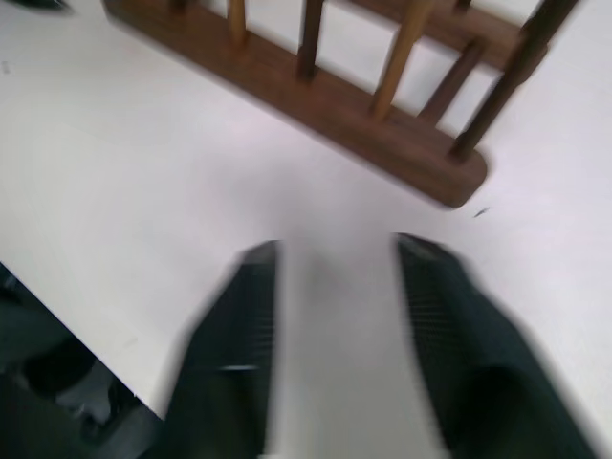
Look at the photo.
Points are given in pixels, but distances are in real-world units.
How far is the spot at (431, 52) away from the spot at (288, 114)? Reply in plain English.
approx 9.5 cm
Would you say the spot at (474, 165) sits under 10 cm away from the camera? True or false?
false
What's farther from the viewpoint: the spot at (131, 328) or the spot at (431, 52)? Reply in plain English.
The spot at (431, 52) is more distant.
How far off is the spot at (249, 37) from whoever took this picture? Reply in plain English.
Around 18.2 cm.
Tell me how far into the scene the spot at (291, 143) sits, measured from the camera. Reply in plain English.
I'd say 17.1 cm.
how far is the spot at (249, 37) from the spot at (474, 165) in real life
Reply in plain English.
I get 12.1 cm.
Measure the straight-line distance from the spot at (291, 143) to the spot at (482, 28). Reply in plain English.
Straight line: 11.7 cm.
